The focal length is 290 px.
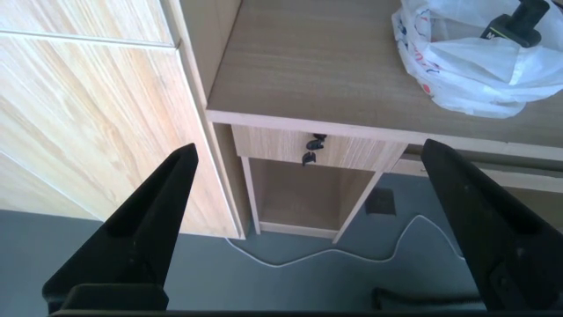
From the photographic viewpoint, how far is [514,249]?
7.7 cm

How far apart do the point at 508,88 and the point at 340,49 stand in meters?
0.25

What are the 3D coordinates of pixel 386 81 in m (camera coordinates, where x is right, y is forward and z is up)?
(0.168, 0.457, 0.135)

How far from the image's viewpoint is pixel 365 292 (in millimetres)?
935

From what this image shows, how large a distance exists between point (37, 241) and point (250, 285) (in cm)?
76.1

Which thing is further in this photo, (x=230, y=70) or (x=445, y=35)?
(x=445, y=35)

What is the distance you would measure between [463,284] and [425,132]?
0.82 meters

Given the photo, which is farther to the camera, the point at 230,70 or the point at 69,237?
the point at 69,237

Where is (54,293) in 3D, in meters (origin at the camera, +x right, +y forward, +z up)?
(-0.052, 0.065, -0.029)

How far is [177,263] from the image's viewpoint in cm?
96.7

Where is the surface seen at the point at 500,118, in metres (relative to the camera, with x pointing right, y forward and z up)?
(0.324, 0.422, 0.071)

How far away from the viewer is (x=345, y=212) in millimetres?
826

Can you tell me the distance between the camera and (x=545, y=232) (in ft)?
0.25

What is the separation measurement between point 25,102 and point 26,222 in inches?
34.52

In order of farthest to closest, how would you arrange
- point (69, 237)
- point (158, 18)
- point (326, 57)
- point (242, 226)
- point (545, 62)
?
point (69, 237) > point (242, 226) > point (326, 57) > point (545, 62) > point (158, 18)

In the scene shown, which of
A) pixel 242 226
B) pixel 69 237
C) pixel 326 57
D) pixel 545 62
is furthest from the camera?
pixel 69 237

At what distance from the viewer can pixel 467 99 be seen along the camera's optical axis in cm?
40.4

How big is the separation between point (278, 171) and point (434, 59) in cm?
65.2

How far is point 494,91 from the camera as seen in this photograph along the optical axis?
379 millimetres

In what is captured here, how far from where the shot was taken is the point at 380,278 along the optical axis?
0.96 meters

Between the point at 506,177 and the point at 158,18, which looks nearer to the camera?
the point at 158,18

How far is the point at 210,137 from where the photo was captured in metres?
0.48

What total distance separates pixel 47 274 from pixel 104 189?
556 millimetres
